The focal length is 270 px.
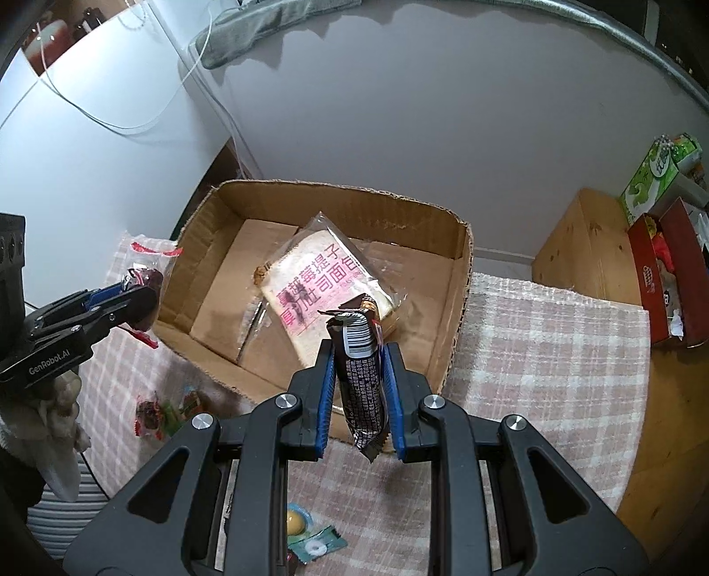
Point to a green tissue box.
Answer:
(652,177)

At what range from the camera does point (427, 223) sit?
20.9 centimetres

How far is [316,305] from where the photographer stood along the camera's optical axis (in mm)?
201

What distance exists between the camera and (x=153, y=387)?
0.810 feet

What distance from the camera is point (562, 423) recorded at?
0.157 meters

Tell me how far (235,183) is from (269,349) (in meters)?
0.171

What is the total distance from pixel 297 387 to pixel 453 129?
0.604 meters

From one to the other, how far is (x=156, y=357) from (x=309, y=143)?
611 millimetres

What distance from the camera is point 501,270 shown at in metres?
0.919

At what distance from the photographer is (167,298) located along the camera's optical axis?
0.748ft

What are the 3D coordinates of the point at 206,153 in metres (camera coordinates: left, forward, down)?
(0.396, 0.589, -0.336)

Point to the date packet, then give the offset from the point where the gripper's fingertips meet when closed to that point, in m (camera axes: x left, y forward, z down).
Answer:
(146, 266), offset (0.155, 0.027, -0.047)

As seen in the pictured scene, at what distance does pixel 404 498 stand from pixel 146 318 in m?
0.239

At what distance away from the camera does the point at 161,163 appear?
463 millimetres

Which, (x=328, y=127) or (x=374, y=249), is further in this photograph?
(x=328, y=127)

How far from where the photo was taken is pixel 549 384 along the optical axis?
0.175 m

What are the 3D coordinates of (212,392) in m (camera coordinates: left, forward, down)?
(0.144, 0.233, 0.113)

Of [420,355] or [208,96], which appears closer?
[420,355]

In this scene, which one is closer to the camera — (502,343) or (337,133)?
(502,343)

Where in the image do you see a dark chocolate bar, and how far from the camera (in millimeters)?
[361, 381], 105 millimeters
